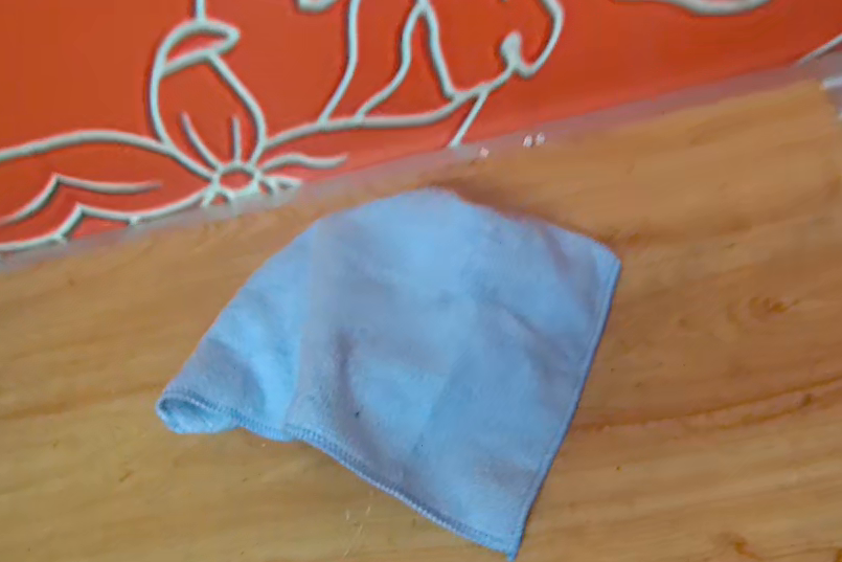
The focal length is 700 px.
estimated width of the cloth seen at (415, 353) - 0.206 m
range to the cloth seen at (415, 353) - 0.367 m
